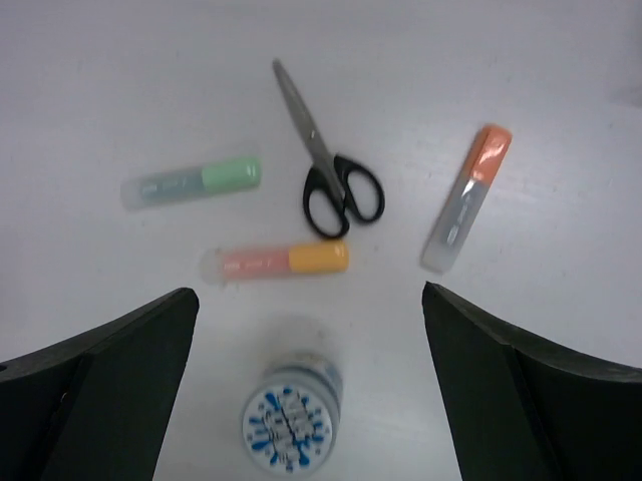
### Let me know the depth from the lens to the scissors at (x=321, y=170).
Close to 12.6 in.

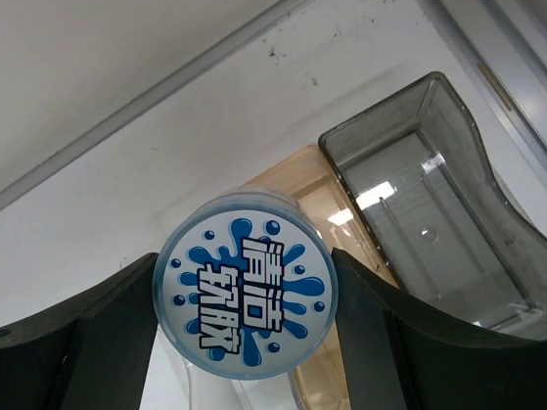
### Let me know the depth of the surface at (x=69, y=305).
Close to 3.6 in.

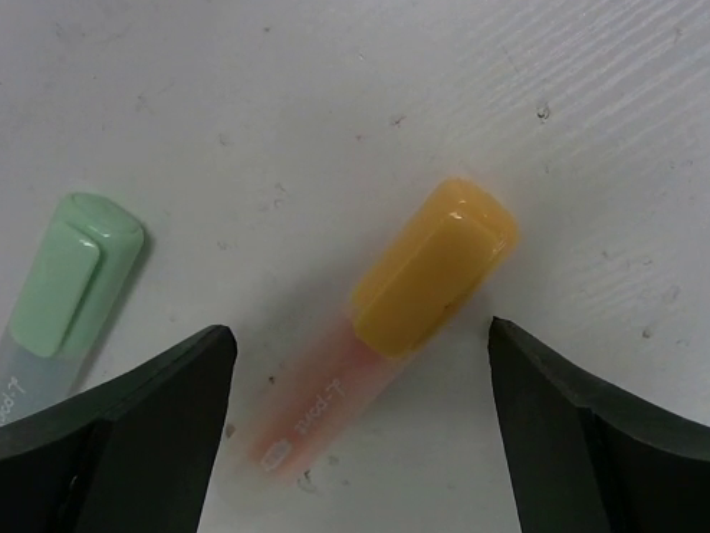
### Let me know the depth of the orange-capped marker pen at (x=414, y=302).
Close to 5.4 in.

